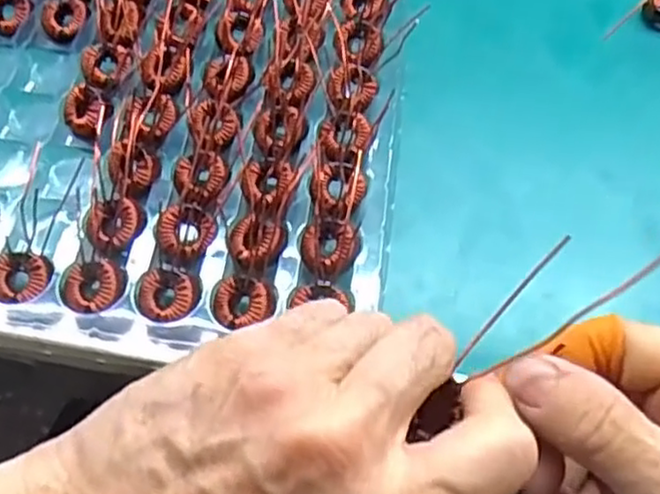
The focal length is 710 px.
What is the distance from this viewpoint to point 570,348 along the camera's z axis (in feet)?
0.721

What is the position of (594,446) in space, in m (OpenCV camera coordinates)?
(0.073, 0.055, 0.195)

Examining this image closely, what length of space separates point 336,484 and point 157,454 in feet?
0.148

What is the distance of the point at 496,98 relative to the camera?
40.4 cm

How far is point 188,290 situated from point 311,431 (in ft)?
0.531

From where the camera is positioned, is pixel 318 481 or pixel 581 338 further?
pixel 581 338

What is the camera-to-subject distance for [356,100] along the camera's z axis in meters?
0.375

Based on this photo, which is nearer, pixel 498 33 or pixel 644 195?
pixel 644 195

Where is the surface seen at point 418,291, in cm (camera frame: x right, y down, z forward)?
(4.2, 2.1, 33.4)

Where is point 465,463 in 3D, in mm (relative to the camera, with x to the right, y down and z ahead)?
(32, 52, 169)

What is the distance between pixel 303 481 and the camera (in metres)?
0.161

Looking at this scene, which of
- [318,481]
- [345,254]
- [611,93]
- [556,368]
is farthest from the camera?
[611,93]

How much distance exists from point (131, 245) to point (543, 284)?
195 mm

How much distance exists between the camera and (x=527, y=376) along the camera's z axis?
0.211 meters

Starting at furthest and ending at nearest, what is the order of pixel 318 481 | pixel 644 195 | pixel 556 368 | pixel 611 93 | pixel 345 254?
pixel 611 93, pixel 644 195, pixel 345 254, pixel 556 368, pixel 318 481

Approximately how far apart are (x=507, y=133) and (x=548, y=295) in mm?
103

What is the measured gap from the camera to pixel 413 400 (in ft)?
0.602

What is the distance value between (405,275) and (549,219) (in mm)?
84

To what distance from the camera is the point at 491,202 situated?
367 millimetres

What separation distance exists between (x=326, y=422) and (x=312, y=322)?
0.044 m

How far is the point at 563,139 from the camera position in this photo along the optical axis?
0.387m

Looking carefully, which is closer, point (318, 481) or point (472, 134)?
point (318, 481)

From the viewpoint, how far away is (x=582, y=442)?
196mm
